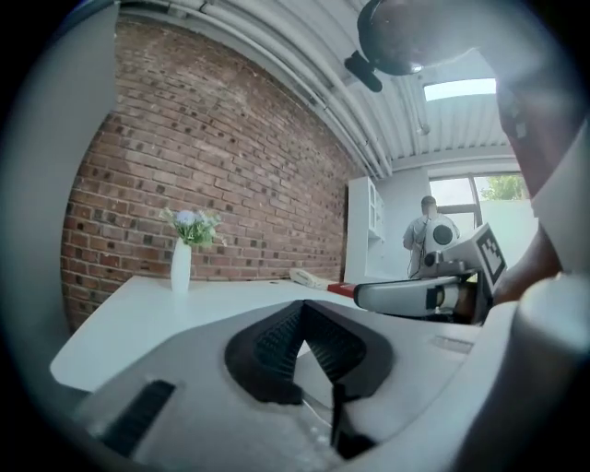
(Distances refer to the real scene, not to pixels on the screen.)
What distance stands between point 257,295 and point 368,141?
2.308 metres

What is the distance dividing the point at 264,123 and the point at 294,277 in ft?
3.757

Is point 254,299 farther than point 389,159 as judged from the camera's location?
No

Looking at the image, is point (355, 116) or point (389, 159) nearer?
point (355, 116)

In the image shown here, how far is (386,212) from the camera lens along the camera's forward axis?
7.890 feet

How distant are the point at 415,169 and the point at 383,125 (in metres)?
1.159

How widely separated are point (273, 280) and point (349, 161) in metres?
2.017

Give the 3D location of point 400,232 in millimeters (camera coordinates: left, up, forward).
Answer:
(-1836, 82, 2206)

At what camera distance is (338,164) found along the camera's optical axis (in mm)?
1655

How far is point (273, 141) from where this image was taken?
0.930m

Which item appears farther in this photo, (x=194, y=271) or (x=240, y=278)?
(x=240, y=278)

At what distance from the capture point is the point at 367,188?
5.016 ft

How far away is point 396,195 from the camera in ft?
7.573

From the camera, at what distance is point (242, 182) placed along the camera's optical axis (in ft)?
2.578

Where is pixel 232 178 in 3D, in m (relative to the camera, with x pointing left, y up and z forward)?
(0.389, 0.347, 0.739)

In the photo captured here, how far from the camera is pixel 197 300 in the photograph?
0.412m

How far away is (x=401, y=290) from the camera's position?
112mm
